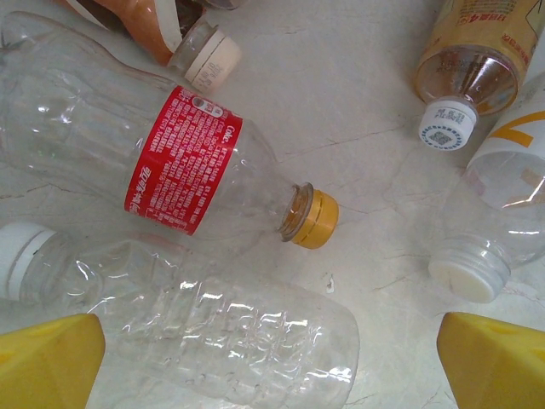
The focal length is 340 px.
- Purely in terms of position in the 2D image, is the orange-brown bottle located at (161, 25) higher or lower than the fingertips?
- Higher
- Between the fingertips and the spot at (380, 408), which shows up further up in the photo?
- The fingertips
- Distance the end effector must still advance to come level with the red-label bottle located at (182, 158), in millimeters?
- 54 mm
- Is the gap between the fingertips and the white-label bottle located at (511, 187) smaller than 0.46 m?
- Yes
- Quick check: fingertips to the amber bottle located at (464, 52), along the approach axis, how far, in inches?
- 6.1 in
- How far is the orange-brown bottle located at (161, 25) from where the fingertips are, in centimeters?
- 14.7 cm
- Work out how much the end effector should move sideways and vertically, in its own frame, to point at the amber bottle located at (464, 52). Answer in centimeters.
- Right by 12.0 cm; up by 6.8 cm
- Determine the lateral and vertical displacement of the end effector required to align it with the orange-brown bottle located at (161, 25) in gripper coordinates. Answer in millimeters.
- Left by 51 mm; up by 80 mm
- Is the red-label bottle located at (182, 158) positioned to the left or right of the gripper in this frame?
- Left
